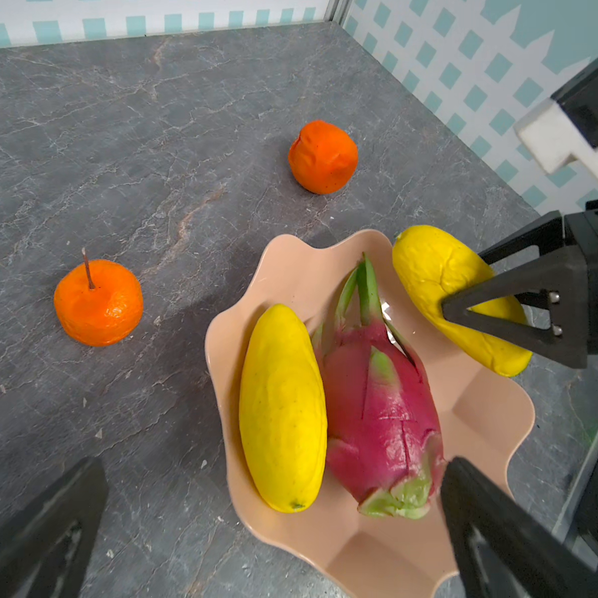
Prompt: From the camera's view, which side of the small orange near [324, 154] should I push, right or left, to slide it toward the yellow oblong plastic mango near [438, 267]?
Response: left

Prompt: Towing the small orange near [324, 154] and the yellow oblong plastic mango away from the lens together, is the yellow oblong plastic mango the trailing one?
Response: yes

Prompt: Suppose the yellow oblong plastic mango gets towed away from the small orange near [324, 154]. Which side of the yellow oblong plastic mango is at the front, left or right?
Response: right

